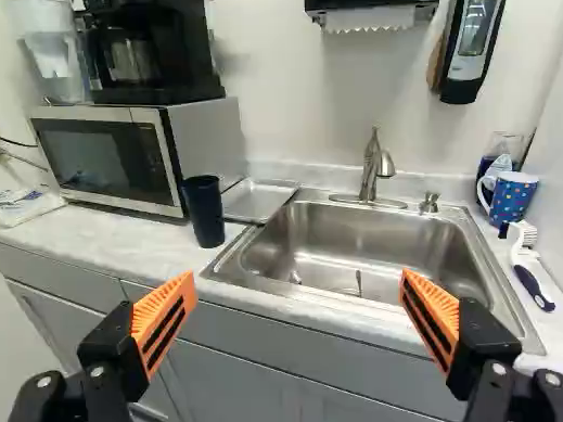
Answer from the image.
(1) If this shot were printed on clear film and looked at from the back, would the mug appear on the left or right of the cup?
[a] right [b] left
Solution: b
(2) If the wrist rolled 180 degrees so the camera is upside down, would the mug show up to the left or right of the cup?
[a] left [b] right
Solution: a
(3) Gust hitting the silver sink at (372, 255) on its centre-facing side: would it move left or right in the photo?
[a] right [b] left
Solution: a
